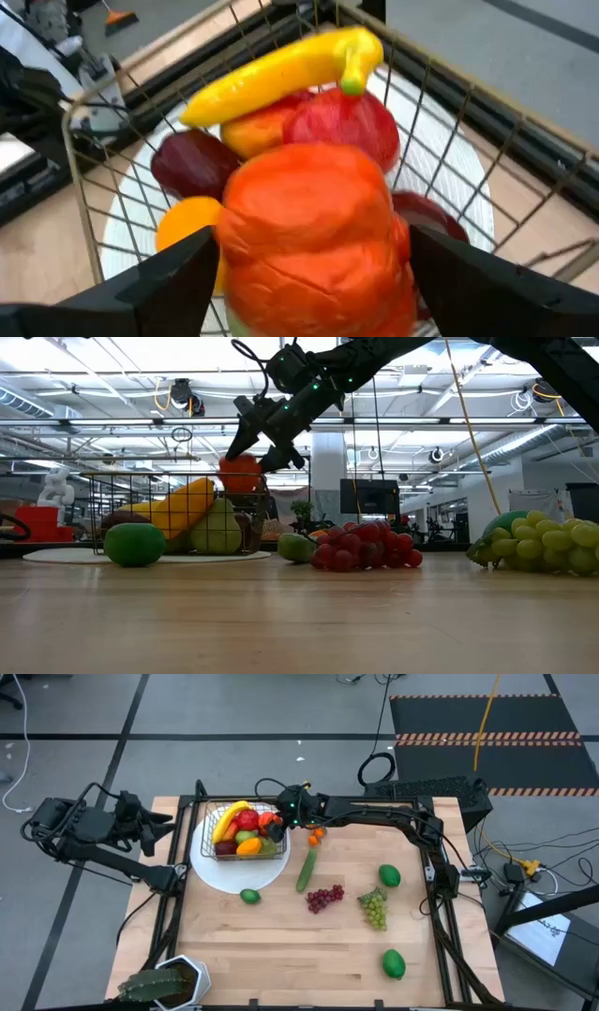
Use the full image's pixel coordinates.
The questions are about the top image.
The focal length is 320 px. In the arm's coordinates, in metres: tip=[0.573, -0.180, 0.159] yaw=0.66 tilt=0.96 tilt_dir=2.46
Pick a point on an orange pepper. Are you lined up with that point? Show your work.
Orange pepper: pixel (309, 249)
Where the gripper would land if it went straight down: (312, 237)
Error right in the picture ≈ 0.003 m
Error up in the picture ≈ -0.011 m
Picture right, in the arm's axes = (cos(yaw), sin(yaw)) = (cos(0.66), sin(0.66)) = (0.790, 0.613)
Picture up, in the arm's axes = (-sin(yaw), cos(yaw)) = (-0.613, 0.790)
Move = error right × picture right + error up × picture up = 0.003 × (0.790, 0.613) + (-0.011) × (-0.613, 0.790) = (0.009, -0.007) m
New position = tip + move = (0.573, -0.180) + (0.009, -0.007) = (0.582, -0.187) m
Length of the move = √(0.009² + (-0.007)²) = 0.011 m
Lined up (within 0.02 m)? 0.011 < 0.02, so yes
